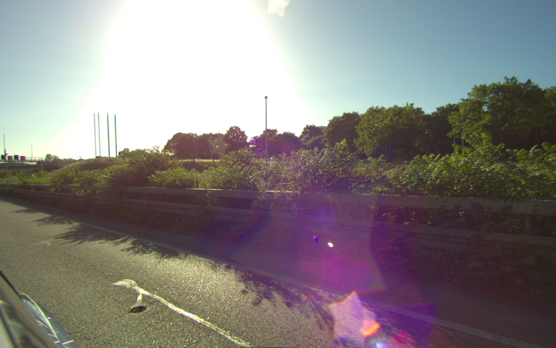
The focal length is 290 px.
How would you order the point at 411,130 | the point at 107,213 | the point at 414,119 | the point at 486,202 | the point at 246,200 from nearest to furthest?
the point at 486,202
the point at 246,200
the point at 107,213
the point at 414,119
the point at 411,130

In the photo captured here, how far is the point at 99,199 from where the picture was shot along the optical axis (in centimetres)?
1235

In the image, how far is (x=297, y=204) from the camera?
6650mm

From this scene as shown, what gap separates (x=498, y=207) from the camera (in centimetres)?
374

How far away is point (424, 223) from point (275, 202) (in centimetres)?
302

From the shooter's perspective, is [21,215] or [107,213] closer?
[107,213]

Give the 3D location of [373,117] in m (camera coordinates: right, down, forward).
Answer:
(18.15, -9.79, 52.36)

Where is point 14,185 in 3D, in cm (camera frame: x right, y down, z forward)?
(-2324, 105, 2592)

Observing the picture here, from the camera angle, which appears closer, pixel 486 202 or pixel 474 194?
pixel 486 202

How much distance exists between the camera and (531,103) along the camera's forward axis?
4289 cm

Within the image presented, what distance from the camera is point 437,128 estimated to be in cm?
7672

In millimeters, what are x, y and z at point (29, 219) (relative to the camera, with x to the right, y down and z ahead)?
(-9374, 1730, 11082)

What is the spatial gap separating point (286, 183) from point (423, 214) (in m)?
3.35

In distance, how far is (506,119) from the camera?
48710mm

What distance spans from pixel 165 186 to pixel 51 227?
11.8 ft

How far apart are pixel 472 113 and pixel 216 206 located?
5672 centimetres

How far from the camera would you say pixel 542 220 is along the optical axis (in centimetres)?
361

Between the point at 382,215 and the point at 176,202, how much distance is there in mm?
6415

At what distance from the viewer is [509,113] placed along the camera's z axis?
4390 centimetres

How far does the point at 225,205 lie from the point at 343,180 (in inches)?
129

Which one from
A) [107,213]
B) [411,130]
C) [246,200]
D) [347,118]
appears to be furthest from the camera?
[347,118]

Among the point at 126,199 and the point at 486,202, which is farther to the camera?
the point at 126,199

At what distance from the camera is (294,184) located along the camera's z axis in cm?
704
